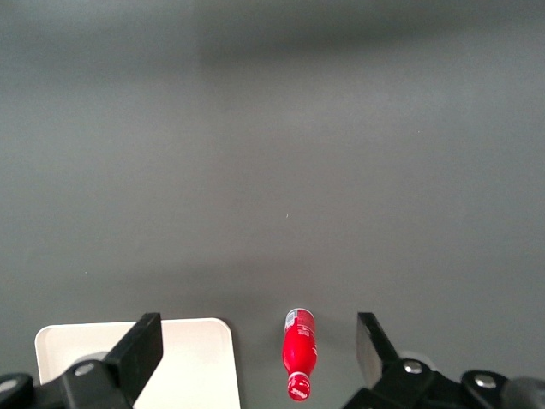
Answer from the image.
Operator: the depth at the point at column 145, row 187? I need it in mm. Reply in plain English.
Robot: The point at column 145, row 187 appears at a camera distance of 583 millimetres.
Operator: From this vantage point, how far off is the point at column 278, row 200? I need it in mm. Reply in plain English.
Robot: From the lens, the point at column 278, row 200 is about 567 millimetres away.
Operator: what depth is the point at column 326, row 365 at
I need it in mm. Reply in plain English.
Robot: The point at column 326, row 365 sits 595 millimetres from the camera.
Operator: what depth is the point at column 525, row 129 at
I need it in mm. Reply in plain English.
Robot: The point at column 525, row 129 is at a depth of 524 millimetres.
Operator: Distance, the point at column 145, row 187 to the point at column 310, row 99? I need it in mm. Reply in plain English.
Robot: Straight-line distance, the point at column 145, row 187 to the point at column 310, row 99: 323 millimetres.
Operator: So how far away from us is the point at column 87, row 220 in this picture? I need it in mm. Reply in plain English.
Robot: The image puts the point at column 87, row 220 at a depth of 598 millimetres.
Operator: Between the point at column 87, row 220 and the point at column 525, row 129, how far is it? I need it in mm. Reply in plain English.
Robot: A straight line from the point at column 525, row 129 to the point at column 87, row 220 would be 762 millimetres long.
